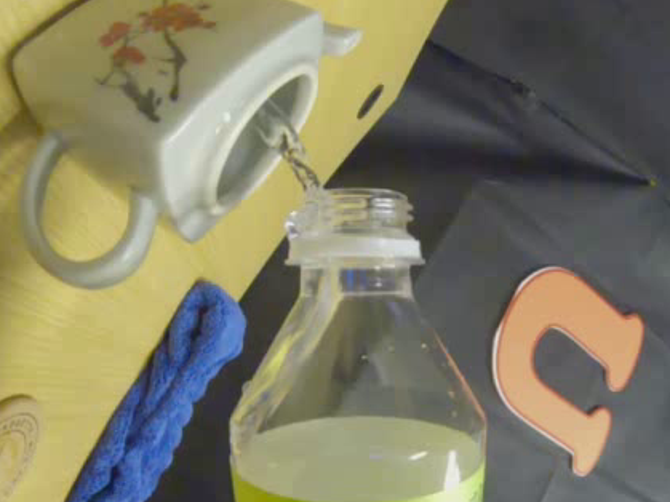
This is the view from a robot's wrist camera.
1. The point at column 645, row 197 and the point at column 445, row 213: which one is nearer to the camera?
The point at column 445, row 213.
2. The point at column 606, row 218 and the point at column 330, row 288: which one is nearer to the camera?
The point at column 330, row 288.
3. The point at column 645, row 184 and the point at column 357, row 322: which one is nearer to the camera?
The point at column 357, row 322.
